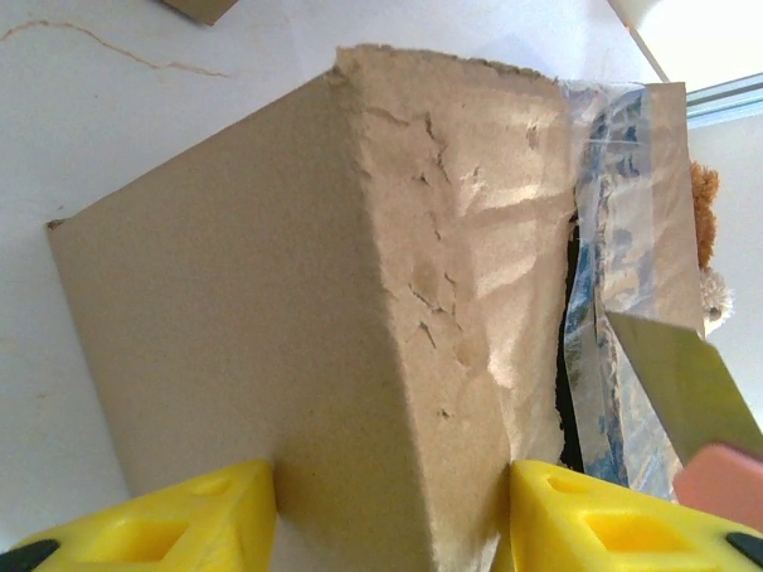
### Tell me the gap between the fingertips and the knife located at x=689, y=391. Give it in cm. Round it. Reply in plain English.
Around 6 cm, I'd say.

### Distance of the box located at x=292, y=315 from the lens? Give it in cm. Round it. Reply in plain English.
The box located at x=292, y=315 sits about 8 cm away.

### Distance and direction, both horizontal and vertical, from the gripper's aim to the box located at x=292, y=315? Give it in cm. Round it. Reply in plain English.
2 cm left and 4 cm up in the gripper's frame.

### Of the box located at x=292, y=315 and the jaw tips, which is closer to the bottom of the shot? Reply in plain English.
The jaw tips are nearer the bottom of the shot than the box located at x=292, y=315.

